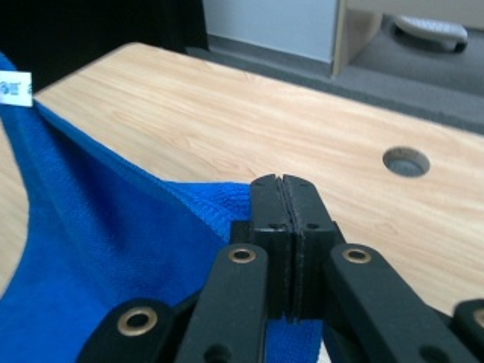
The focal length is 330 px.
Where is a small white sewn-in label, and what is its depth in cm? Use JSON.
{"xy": [14, 82], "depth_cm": 20.2}
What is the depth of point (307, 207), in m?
0.090
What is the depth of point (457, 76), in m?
1.498
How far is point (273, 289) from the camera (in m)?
0.081
